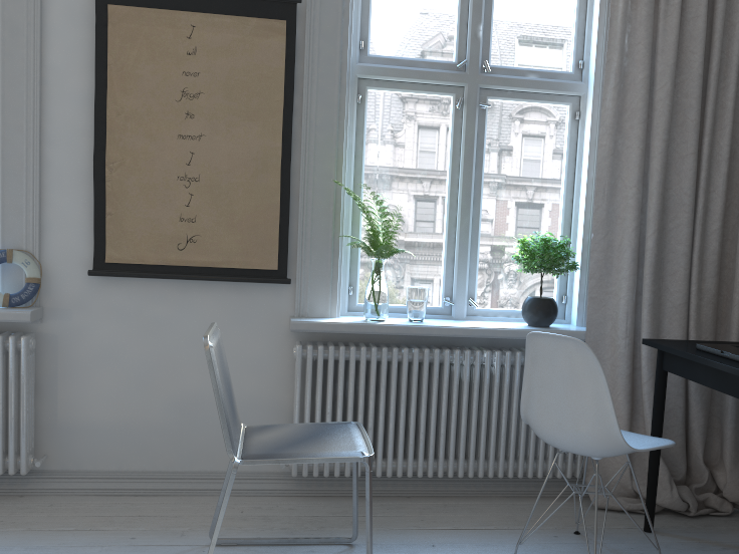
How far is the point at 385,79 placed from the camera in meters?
3.79

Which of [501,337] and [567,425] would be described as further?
[501,337]

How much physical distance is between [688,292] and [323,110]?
167 cm

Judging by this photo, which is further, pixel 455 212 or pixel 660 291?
pixel 455 212

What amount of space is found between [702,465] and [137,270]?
96.3 inches

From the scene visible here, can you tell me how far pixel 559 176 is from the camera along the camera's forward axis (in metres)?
3.92

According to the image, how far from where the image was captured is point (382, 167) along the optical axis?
384 cm

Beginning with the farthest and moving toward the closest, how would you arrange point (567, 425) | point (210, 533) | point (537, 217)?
point (537, 217), point (210, 533), point (567, 425)

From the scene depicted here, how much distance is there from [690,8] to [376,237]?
1563 mm

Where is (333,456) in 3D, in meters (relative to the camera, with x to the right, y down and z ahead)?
(-0.11, 0.53, 2.64)

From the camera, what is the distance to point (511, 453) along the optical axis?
3700mm

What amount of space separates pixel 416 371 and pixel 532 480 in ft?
2.49

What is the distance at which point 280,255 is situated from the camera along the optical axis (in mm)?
3657

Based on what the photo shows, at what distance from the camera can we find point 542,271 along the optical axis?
12.0 ft

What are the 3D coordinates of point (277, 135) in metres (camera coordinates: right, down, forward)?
(-0.36, -0.56, 3.62)

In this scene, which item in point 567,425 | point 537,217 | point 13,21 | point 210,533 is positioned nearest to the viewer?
point 567,425

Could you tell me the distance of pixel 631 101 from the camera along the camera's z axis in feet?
11.7

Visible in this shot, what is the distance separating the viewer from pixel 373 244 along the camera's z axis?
361cm

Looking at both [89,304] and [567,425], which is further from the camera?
[89,304]

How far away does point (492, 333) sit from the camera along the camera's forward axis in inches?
142

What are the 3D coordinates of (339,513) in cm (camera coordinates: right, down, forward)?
(-12, 94, 350)

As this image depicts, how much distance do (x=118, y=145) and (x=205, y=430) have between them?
3.91 ft

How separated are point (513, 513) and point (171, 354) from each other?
5.06 ft
